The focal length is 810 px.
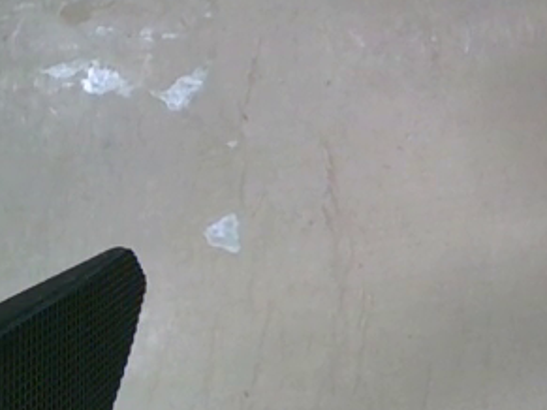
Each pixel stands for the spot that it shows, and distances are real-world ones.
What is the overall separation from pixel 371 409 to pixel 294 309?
0.06 metres

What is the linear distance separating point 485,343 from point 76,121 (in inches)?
8.39

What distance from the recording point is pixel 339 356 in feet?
1.22

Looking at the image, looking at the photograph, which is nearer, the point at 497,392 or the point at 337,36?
the point at 497,392

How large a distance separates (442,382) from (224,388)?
0.316 feet

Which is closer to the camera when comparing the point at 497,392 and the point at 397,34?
the point at 497,392

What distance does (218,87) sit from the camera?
0.39 meters

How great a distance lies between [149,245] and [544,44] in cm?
21.4

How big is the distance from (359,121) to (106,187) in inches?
4.67

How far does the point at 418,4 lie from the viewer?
0.40m

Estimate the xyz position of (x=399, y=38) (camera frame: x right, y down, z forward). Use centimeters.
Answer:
(6.2, -8.2, 39.2)

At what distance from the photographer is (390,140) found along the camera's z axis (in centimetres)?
38.5

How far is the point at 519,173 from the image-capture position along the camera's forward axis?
1.252ft

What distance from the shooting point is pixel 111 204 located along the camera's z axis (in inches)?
15.04

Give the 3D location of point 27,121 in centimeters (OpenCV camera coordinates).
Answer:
(-10.8, -3.9, 38.8)

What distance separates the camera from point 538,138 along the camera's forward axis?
1.260ft

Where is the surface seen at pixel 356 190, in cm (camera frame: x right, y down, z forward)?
(4.0, -0.7, 38.1)

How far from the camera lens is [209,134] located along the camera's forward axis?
1.267ft

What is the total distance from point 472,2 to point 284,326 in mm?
183

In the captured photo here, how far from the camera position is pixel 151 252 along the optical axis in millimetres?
379
